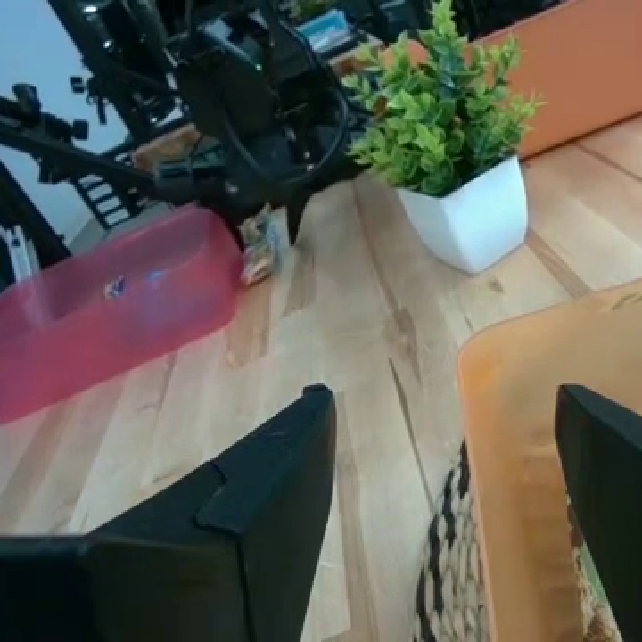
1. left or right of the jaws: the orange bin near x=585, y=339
Right
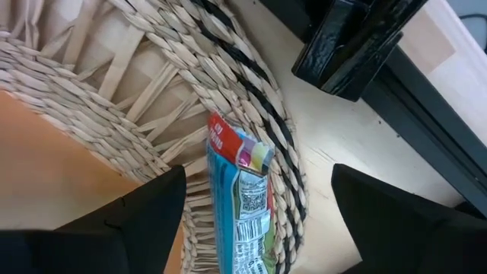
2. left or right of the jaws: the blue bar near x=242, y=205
Left
